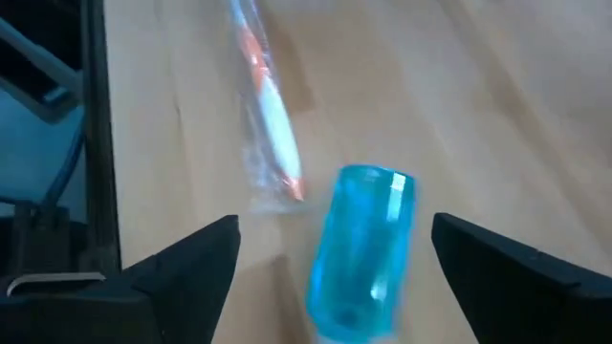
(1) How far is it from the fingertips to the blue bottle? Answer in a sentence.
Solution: From the fingertips, the distance to the blue bottle comes to 2.4 centimeters.
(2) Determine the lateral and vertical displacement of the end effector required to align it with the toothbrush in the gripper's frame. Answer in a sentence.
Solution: The gripper is lined up with the toothbrush once it moves 2.9 centimeters left and 2.1 centimeters up.
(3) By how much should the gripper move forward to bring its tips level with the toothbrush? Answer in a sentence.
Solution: The forward offset of the toothbrush from the gripper's fingertips along the gripper's axis is 6.9 centimeters.
